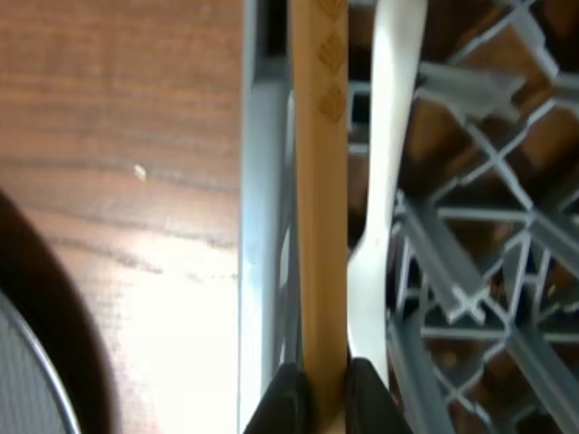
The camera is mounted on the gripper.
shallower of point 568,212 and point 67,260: Point 568,212
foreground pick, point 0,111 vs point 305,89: Point 305,89
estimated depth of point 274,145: 0.114 m
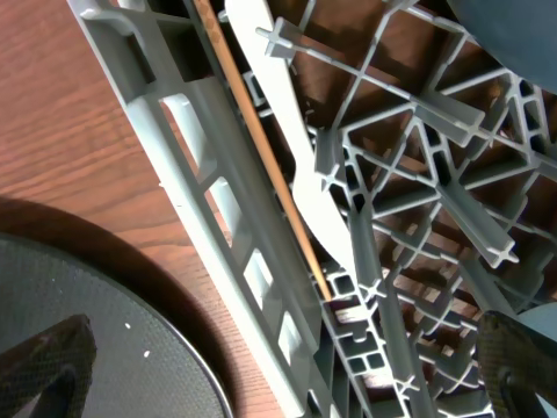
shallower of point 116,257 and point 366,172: Point 366,172
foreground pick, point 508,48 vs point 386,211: Point 508,48
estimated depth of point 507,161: 0.208 m
